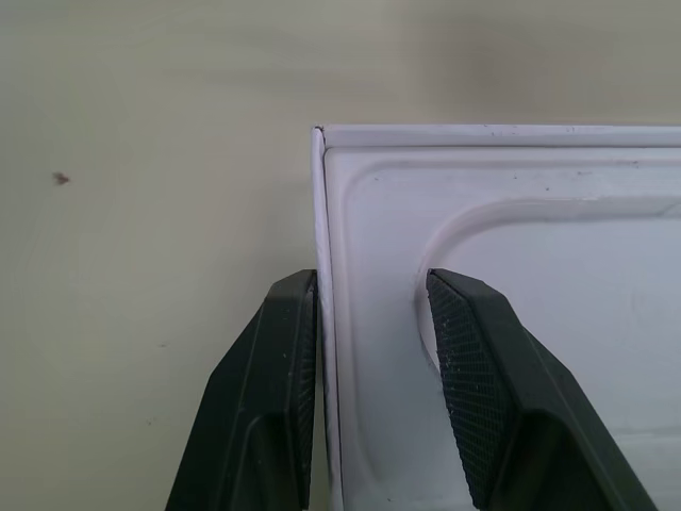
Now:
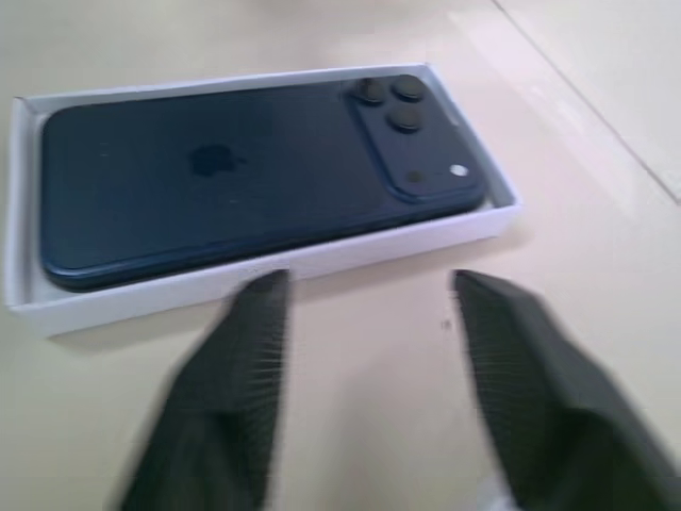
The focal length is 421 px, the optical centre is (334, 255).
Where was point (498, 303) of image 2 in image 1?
on the gripper
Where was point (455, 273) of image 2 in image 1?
on the gripper
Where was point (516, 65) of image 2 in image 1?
out of view
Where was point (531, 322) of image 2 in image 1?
on the gripper
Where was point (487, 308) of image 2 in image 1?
on the gripper
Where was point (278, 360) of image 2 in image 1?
on the gripper
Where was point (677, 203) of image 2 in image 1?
out of view
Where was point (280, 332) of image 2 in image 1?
on the gripper
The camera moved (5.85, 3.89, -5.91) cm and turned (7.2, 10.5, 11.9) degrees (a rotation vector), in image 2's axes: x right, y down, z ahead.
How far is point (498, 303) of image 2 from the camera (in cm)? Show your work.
Match in image 1: it moves with the camera, so can't triangulate
Estimated depth ≈ 7.6 cm
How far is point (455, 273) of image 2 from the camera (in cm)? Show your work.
Match in image 1: it moves with the camera, so can't triangulate
Estimated depth ≈ 9.8 cm
